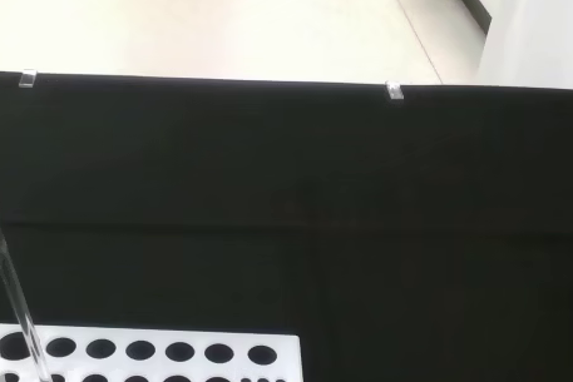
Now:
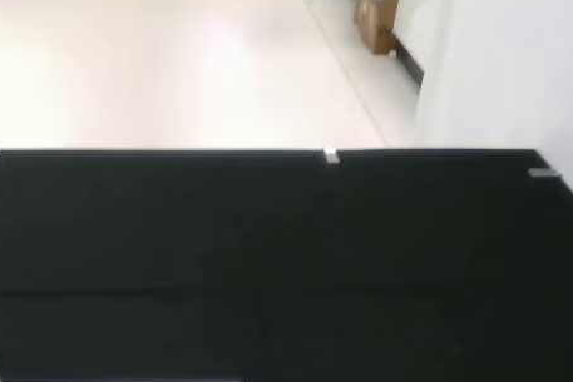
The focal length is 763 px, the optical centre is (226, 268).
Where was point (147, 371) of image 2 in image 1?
[190, 316]
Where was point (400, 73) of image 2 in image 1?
[460, 11]
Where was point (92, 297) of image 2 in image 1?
[133, 234]
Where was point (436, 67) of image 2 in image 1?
[509, 0]
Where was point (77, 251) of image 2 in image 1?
[118, 184]
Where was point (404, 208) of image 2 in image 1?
[474, 151]
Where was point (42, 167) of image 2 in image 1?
[82, 93]
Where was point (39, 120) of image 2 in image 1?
[81, 51]
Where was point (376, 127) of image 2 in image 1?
[432, 68]
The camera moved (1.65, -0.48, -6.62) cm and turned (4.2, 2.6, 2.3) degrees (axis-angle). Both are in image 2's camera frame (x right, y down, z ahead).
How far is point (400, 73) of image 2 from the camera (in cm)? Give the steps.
Same point in image 1: (460, 11)
Lens distortion: small
Without the rotation = (460, 11) rotated by (-4.2, -2.6, -2.3) degrees = (409, 66)
Shift in x = 409 - 400 = 9 px, too small to triangulate
Depth by eye ≈ 338.6 cm
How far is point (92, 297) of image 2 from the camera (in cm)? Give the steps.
Same point in image 1: (133, 234)
Lens distortion: small
Without the rotation = (133, 234) rotated by (-4.2, -2.6, -2.3) degrees = (98, 294)
Shift in x = 98 - 92 = 6 px, too small to triangulate
Depth by eye ≈ 85.6 cm
